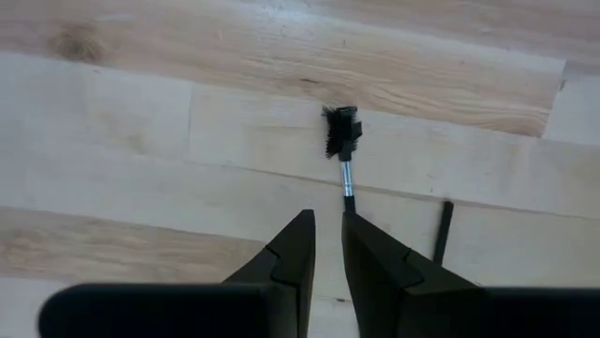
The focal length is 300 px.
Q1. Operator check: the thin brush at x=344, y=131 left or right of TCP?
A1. Right

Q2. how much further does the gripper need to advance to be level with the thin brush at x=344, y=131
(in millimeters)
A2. 75 mm

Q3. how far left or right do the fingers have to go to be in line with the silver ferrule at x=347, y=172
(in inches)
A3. 0.7 in to the right

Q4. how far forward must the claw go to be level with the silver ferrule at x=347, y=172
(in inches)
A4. 2.8 in

